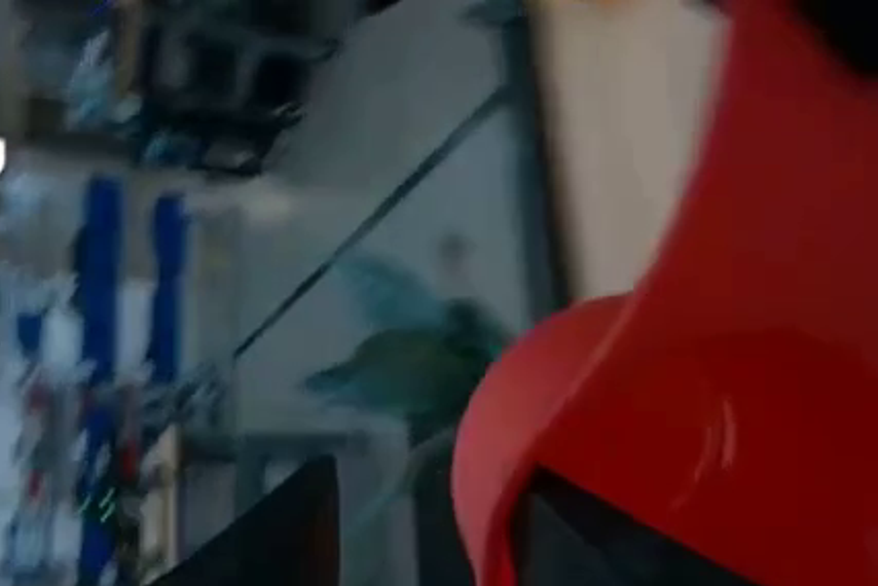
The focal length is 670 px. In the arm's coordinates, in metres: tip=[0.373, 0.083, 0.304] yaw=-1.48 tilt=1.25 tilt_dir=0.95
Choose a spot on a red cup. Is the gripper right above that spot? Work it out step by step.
Red cup: at (722, 473)
Spot straight below the gripper: (744, 511)
Gap right in the image ≈ -0.001 m
Gap up in the image ≈ 0.008 m
Image right, in the arm's axes = (cos(yaw), sin(yaw)) = (cos(-1.48), sin(-1.48)) = (0.091, -0.996)
Image up, in the arm's axes = (-sin(yaw), cos(yaw)) = (0.996, 0.091)
Move = gap right * image right + gap up * image up = -0.001 * (0.091, -0.996) + 0.008 * (0.996, 0.091) = (0.008, 0.002) m
Target = tip + move = (0.373, 0.083) + (0.008, 0.002) = (0.381, 0.085) m
Length of the move = sqrt(0.008^2 + 0.002^2) = 0.008 m
Lined up (within 0.02 m)? 0.008 < 0.02, so yes
